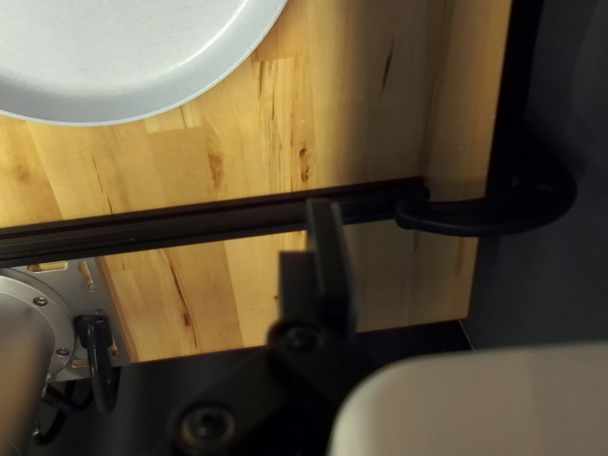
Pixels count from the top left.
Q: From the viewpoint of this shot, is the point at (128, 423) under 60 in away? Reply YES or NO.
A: YES.
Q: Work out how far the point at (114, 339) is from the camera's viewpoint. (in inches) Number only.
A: 18.6
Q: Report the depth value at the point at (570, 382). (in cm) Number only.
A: 7.6
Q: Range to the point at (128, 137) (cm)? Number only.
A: 36.8
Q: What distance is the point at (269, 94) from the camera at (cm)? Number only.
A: 36.5
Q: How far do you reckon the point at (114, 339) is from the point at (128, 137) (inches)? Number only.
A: 7.3
